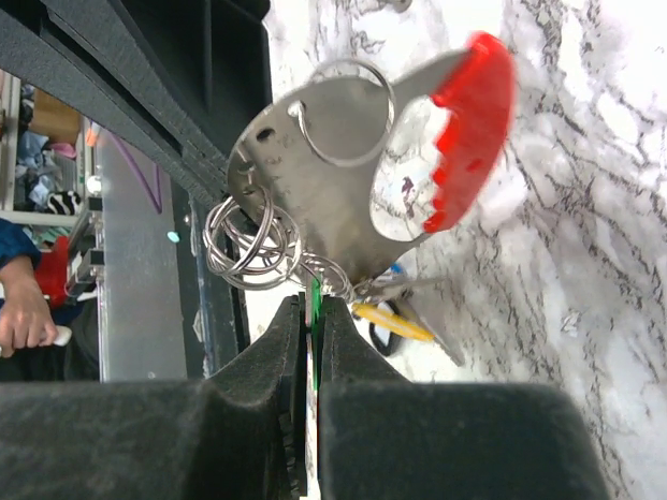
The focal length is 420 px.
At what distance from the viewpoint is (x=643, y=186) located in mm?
159

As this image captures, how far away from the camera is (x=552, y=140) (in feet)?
0.61

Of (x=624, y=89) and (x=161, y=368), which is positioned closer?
(x=624, y=89)

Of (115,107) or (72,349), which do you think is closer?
(115,107)

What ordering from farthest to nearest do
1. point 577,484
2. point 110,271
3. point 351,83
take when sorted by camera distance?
point 110,271 → point 351,83 → point 577,484

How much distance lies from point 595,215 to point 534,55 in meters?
0.08

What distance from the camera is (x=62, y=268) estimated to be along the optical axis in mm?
1042

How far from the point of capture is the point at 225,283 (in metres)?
0.43

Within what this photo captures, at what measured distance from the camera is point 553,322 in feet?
0.60

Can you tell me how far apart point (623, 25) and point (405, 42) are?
0.12 m

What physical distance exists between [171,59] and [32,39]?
35 millimetres

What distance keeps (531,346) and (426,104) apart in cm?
14.2

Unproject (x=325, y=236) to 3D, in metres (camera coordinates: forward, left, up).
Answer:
(0.143, 0.003, 0.005)

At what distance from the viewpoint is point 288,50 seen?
0.35 m

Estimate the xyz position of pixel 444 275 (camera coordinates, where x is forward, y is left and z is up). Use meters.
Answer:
(0.227, -0.060, -0.014)

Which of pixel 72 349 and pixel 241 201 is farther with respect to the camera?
pixel 72 349

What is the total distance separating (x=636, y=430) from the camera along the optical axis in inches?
6.19

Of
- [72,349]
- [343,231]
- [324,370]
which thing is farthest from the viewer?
[72,349]

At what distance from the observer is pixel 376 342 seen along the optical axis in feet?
0.86

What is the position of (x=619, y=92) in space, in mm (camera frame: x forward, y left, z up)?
(166, -115, 63)

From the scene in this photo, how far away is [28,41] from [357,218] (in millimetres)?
106

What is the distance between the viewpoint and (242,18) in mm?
148

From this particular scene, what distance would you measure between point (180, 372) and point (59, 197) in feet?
6.26
